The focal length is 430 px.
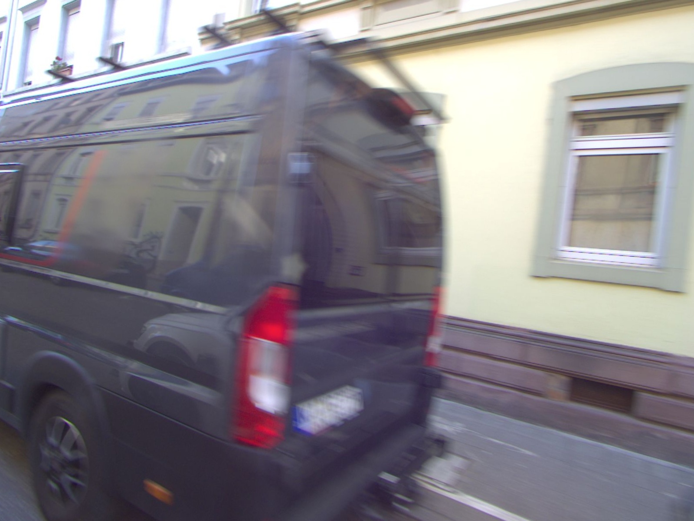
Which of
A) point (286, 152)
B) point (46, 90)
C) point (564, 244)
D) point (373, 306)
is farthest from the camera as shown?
point (564, 244)

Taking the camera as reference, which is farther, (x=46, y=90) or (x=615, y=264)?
(x=615, y=264)

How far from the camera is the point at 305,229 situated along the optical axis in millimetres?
1685

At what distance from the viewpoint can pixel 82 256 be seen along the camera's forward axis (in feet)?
6.94

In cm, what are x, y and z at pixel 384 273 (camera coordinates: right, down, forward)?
(21, 7, 240)

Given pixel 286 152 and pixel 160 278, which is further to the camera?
pixel 160 278

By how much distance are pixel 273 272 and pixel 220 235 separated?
1.00 ft

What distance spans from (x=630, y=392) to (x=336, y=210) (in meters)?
4.09

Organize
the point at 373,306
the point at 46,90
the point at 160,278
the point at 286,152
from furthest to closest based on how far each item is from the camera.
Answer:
1. the point at 46,90
2. the point at 373,306
3. the point at 160,278
4. the point at 286,152

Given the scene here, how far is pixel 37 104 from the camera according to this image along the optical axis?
2.62m

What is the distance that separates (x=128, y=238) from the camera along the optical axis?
193cm

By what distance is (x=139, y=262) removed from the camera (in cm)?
189

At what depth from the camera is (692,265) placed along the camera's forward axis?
13.6ft

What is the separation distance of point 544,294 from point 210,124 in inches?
165

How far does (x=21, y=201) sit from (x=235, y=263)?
193 centimetres

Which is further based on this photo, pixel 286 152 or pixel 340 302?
pixel 340 302

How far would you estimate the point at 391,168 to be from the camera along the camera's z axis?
2362 millimetres

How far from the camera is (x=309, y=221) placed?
5.56ft

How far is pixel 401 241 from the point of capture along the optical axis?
2.53 metres

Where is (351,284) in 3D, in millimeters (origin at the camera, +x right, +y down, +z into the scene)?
(22, 108, 2034)

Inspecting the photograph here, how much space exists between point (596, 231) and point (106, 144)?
17.2ft

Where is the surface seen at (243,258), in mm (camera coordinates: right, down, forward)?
(-368, -6, 1526)

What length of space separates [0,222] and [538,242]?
4.86m
